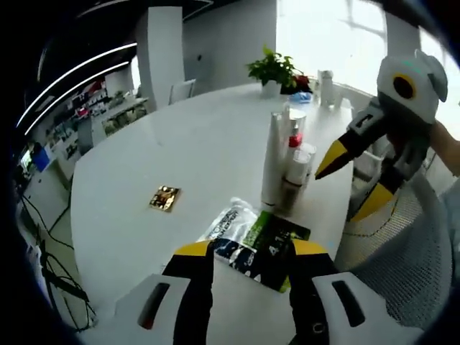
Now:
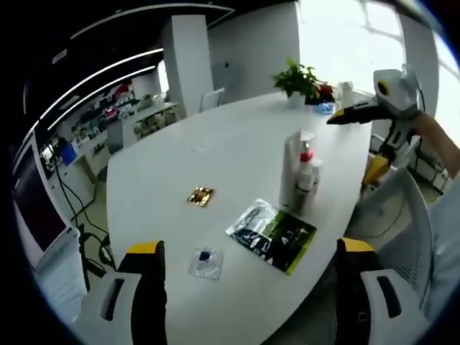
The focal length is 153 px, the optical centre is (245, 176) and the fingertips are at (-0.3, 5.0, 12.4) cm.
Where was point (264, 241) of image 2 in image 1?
[247, 253]
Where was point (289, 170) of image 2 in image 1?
[275, 158]
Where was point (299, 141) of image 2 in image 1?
[287, 119]
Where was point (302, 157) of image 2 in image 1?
[291, 141]
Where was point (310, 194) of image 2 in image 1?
[301, 189]
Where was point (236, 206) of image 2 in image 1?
[207, 209]
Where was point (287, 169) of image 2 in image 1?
[273, 156]
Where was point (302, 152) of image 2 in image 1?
[290, 134]
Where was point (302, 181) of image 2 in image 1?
[292, 172]
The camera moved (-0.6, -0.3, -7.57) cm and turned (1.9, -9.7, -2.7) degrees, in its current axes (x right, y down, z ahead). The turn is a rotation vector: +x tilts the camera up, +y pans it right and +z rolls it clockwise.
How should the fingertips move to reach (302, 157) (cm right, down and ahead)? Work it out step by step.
Match in image 1: (291, 141)
Lens distortion: too large to triangulate
Depth by eye ≈ 27.5 cm
Right of the camera ≈ 11.0 cm
Down from the camera ≈ -3.7 cm
From the fingertips = (right, down, depth) − fingertips = (11.0, -3.7, 27.5) − (-0.3, 5.0, 12.4) = (11.3, -8.7, 15.1) cm
Between the fingers? no
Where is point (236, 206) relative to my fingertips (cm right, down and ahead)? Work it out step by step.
Match in image 1: (207, 209)
Lens distortion: small
Corrected for the turn = (207, 209) rotated by (-1.9, 9.7, 2.7) degrees = (232, 212)
Disparity in y = 212 − 206 = 6 px, too small to triangulate
Depth by eye ≈ 36.1 cm
Right of the camera = (x − centre x) × depth / focal length = (236 − 245) × 36.1 / 153 = -2.1 cm
Down from the camera = (y − centre y) × depth / focal length = (206 − 176) × 36.1 / 153 = 7.1 cm
From the fingertips = (right, down, depth) − fingertips = (-2.1, 7.1, 36.1) − (-0.3, 5.0, 12.4) = (-1.8, 2.1, 23.7) cm
Between the fingers? no
